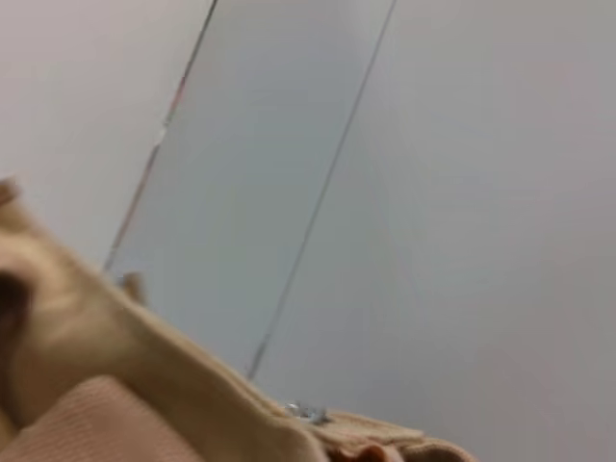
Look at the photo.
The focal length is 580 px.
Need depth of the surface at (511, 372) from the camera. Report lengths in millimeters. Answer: 442
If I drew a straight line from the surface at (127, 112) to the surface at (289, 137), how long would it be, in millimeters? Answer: 333
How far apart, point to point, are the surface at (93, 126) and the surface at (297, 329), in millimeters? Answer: 493
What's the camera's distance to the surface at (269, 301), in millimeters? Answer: 643
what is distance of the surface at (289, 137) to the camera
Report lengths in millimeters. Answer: 713
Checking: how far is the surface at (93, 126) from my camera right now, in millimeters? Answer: 880
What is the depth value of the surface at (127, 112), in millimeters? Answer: 910
